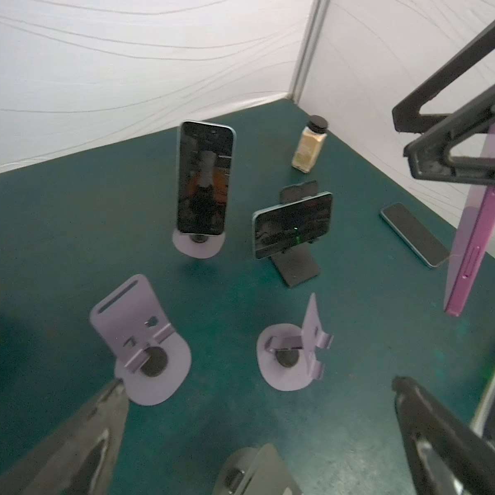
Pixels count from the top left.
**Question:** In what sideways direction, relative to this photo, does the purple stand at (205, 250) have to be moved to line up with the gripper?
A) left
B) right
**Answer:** B

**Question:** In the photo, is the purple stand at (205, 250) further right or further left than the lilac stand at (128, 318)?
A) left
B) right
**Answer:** B

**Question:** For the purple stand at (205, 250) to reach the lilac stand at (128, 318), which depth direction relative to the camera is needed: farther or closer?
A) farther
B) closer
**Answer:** B

